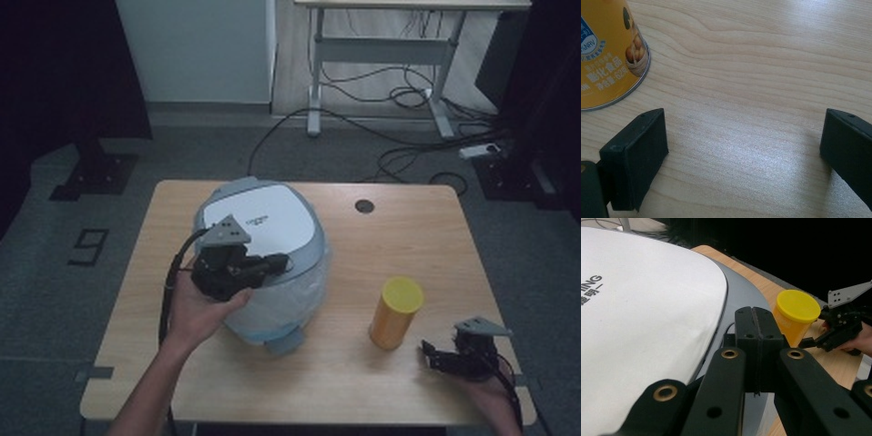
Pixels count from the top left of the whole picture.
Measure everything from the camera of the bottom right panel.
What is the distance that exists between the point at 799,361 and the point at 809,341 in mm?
376

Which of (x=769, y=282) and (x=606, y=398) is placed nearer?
(x=606, y=398)

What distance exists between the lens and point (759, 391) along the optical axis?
0.088m

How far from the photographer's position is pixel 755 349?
0.083 metres

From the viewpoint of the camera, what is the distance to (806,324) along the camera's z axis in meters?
0.292

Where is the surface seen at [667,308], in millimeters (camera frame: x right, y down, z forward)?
(-35, -11, 119)

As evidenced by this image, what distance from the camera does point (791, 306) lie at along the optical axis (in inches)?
11.83

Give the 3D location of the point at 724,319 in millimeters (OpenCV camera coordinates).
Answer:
(-1, -5, 121)

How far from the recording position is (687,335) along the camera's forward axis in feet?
0.356

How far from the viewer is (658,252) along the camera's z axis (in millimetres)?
159

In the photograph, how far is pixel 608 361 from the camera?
9.3 centimetres

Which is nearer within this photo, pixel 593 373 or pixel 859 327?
pixel 593 373

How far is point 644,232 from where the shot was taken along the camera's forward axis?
1902 mm

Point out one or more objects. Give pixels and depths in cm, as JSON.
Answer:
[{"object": "white lid", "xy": [627, 322], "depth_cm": 10.8}]

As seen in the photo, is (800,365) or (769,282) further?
(769,282)

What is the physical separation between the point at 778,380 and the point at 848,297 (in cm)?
36.0

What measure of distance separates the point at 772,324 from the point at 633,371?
0.222ft
